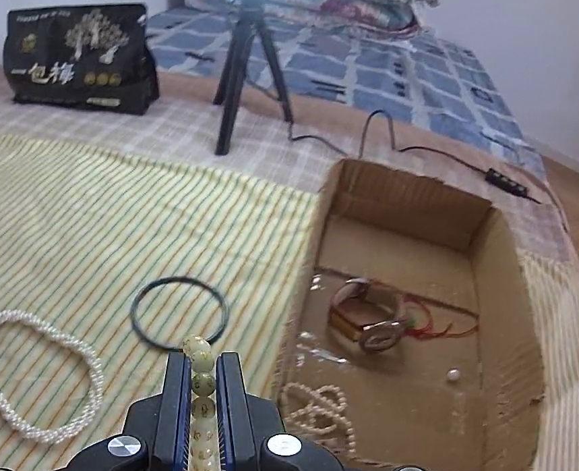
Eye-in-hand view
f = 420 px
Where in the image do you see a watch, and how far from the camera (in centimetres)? [373, 326], 27.6 centimetres
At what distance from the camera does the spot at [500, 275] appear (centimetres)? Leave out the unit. 32.4
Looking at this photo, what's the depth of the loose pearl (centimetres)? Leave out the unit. 28.1
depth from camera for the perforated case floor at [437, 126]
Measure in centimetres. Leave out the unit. not in frame
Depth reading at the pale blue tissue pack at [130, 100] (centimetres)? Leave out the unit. not in the image
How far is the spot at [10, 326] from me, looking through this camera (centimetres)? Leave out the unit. 24.9
